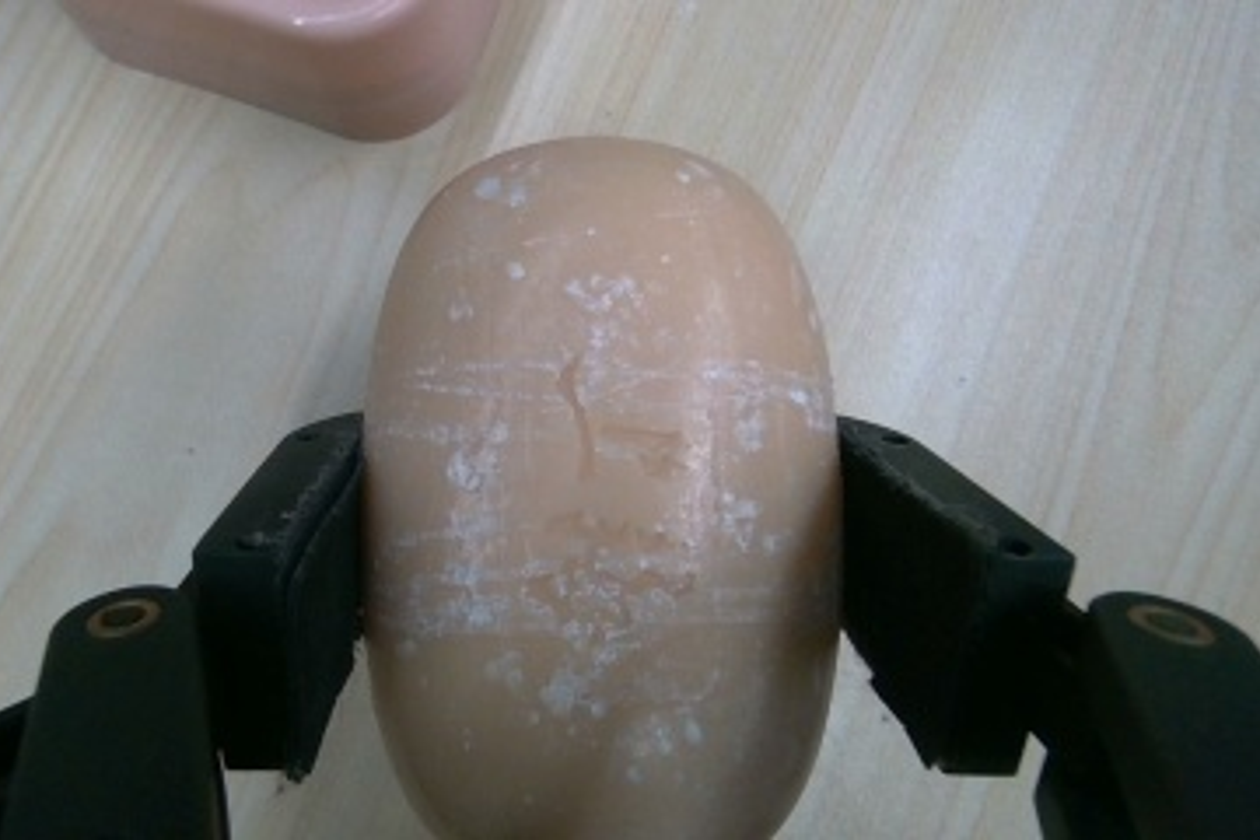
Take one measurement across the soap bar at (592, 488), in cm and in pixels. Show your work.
Real size ~ 5.2 cm
Edge pixels: (365, 488), (838, 488)
Size in pixels = 838 - 365 = 473 px
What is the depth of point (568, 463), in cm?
7.5
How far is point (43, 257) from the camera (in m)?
0.150
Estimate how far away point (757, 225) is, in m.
0.087
